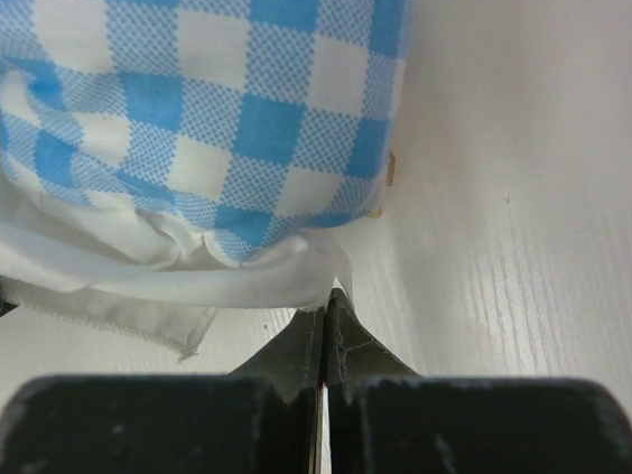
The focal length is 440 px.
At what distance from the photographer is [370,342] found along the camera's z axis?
96 mm

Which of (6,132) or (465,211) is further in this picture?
(465,211)

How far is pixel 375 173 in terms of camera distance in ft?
0.278

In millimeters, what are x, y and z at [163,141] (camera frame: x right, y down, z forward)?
(-27, -17, 78)

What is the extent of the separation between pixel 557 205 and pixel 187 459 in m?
0.191

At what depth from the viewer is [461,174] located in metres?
0.193

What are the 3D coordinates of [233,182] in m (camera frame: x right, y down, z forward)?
(-0.015, -0.010, 0.079)

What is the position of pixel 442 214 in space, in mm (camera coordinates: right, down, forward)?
(57, -10, 195)

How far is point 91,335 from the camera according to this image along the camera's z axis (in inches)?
9.75

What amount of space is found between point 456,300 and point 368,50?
0.145m

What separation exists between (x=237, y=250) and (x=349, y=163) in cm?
3.1

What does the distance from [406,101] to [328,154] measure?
0.136m

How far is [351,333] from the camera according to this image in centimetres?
10.2

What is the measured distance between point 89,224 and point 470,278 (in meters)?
0.153

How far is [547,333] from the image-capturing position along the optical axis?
184 mm

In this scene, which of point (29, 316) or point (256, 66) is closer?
point (256, 66)

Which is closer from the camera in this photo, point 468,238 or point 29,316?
point 468,238

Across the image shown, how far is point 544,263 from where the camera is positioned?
184mm

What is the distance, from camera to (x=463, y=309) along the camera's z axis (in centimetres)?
19.3

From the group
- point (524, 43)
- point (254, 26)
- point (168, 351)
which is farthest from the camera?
point (168, 351)

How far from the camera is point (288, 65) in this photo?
2.75 inches

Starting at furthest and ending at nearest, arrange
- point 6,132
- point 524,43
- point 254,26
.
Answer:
1. point 524,43
2. point 6,132
3. point 254,26

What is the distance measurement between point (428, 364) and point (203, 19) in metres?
0.173
